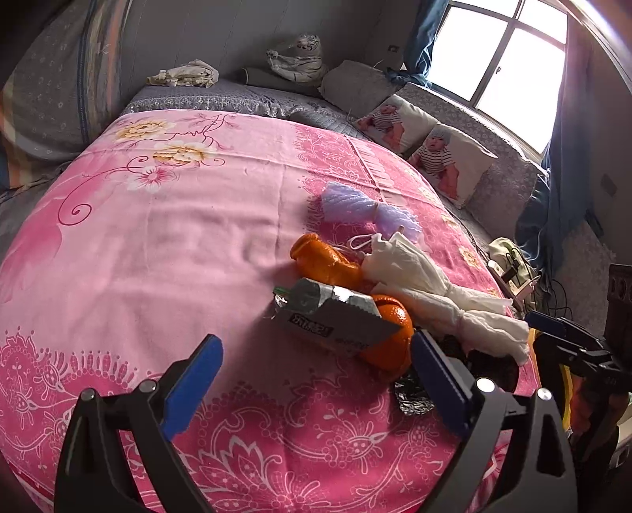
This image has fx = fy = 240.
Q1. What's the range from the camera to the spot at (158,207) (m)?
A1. That's 0.207m.

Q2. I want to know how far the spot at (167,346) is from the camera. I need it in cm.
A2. 13.3cm or so.

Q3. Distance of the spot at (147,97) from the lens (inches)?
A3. The camera is 31.4in from the spot at (147,97).

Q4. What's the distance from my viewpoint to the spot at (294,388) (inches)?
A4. It's about 5.7in away.

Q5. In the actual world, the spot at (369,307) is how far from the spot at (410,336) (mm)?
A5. Roughly 44mm.

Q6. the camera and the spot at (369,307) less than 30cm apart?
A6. Yes.

